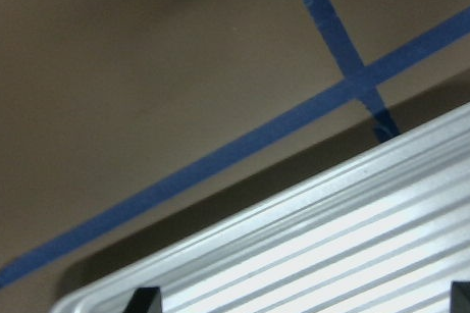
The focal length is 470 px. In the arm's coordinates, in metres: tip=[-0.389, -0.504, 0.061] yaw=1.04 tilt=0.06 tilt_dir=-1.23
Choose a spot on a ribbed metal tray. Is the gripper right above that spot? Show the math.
Ribbed metal tray: pixel (349, 259)
Going straight down, the gripper lands at: (299, 227)
Gap right in the image ~ 0.024 m
Gap up in the image ~ -0.016 m
Image right, in the arm's axes = (cos(yaw), sin(yaw)) = (cos(1.04), sin(1.04)) = (0.506, 0.862)
Image up, in the arm's axes = (-sin(yaw), cos(yaw)) = (-0.862, 0.506)
Move = gap right * image right + gap up * image up = 0.024 * (0.506, 0.862) + (-0.016) * (-0.862, 0.506) = (0.026, 0.013) m
Target = tip + move = (-0.389, -0.504) + (0.026, 0.013) = (-0.363, -0.491) m
Length of the move = sqrt(0.026**2 + 0.013**2) = 0.029 m
Lined up (within 0.02 m)? 0.029 >= 0.02, so no
